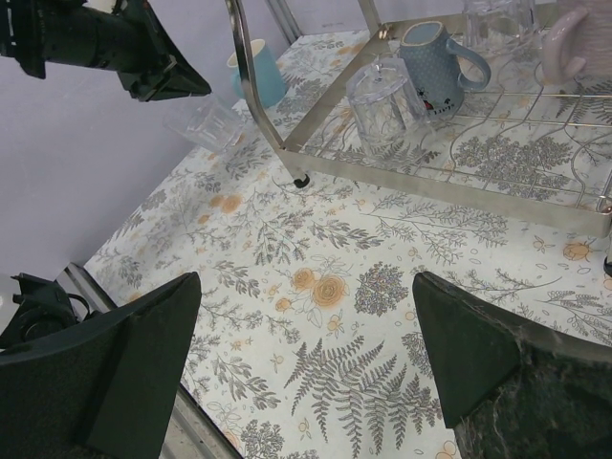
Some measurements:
- If I'm looking through this camera, how far away is the surface at [55, 59]? [centimetres]
= 35.1
- What depth would a depth sensor at the camera report for the surface at [320, 381]? [centimetres]
= 36.1
- Please give distance of the surface at [55, 59] from the surface at [93, 260]. [centimetres]
= 44.4
- Tell me the distance from the camera to the surface at [93, 260]. [centimetres]
= 70.1
